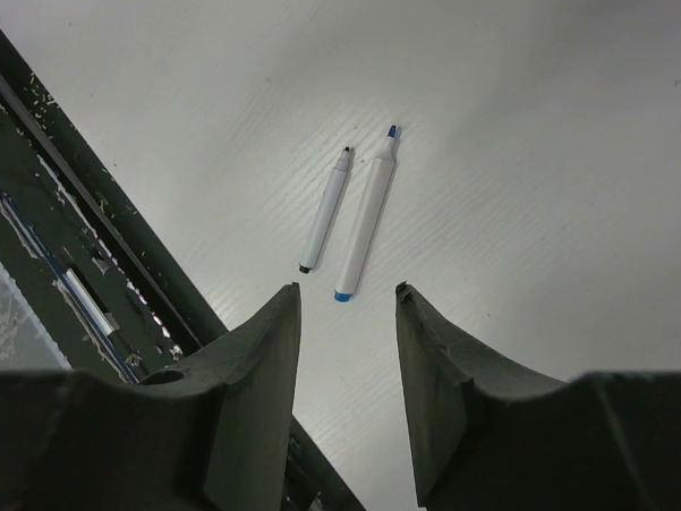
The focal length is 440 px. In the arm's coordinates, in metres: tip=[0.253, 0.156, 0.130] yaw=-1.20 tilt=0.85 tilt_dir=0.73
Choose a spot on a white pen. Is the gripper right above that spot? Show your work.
White pen: at (382, 165)
Going straight down, the gripper lands at: (426, 247)
Offset right in the image ≈ -0.026 m
Offset up in the image ≈ 0.048 m
Image right, in the arm's axes = (cos(yaw), sin(yaw)) = (cos(-1.20), sin(-1.20)) = (0.362, -0.932)
Image up, in the arm's axes = (-sin(yaw), cos(yaw)) = (0.932, 0.362)
Move = offset right · image right + offset up · image up = -0.026 · (0.362, -0.932) + 0.048 · (0.932, 0.362) = (0.035, 0.042) m
Goal = tip + move = (0.253, 0.156) + (0.035, 0.042) = (0.288, 0.198) m
Length of the move = √(0.035² + 0.042²) = 0.055 m
Lined up (within 0.02 m)? 0.055 ≥ 0.02, so no
